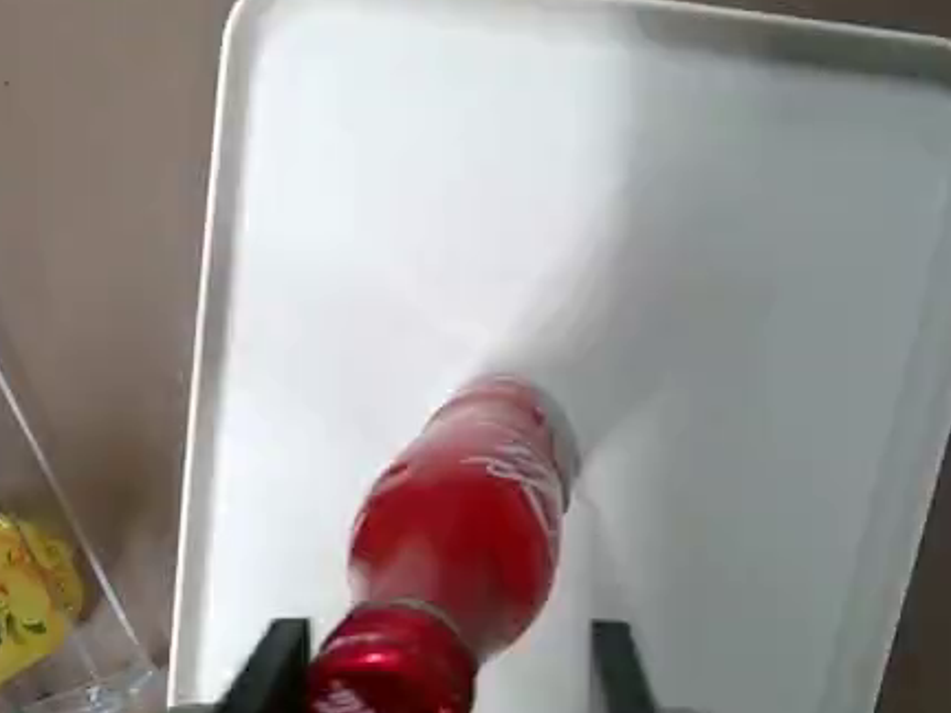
Operator: Quick check: fingertips to the white rectangular tray near [718, 223], along the approach axis, how far? Tell me briefly.
Robot: That'd be 15.3 centimetres.
Operator: Quick check: fingertips to the red plastic cola bottle, along the approach axis, how far? Tell me briefly.
Robot: That'd be 2.6 centimetres.
Operator: by how far is the white rectangular tray near [718, 223] above or below the gripper axis in the wrist cam image
Tell me briefly.
Robot: Move 8.8 centimetres up.
Operator: Is the gripper to the left of the white rectangular tray near [718, 223] in the image? Reply YES or NO.
Robot: YES.
